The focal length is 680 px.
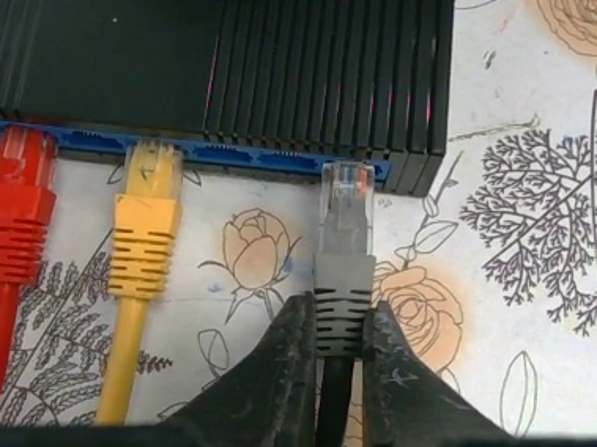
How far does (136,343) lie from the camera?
0.150 meters

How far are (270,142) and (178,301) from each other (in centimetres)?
4.4

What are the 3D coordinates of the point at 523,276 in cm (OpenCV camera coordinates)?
(5.4, 1.3, 16.0)

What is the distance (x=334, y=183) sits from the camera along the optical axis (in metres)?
0.145

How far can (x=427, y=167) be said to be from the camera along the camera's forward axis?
0.483ft

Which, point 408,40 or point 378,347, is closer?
point 378,347

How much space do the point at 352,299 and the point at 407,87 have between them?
0.153ft

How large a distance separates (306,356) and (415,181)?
2.26 inches

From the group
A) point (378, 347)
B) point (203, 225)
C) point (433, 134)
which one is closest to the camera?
point (378, 347)

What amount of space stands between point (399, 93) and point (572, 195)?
55 mm

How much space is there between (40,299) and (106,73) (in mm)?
54

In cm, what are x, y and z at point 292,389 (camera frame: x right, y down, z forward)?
(-0.1, 2.3, 9.5)

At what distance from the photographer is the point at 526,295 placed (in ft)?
0.519

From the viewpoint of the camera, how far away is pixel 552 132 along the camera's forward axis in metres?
0.169

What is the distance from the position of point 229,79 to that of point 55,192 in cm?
5.3

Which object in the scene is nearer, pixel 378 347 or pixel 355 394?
pixel 378 347

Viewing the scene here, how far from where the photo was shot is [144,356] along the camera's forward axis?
0.156 meters

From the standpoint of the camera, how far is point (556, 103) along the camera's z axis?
0.171 metres

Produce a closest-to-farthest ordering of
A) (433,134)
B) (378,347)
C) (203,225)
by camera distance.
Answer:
(378,347), (433,134), (203,225)

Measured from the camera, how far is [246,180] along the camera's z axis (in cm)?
16.6

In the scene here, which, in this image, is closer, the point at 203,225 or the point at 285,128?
the point at 285,128

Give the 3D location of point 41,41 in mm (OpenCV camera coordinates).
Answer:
(-54, -39, 148)

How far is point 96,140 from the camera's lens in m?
0.155
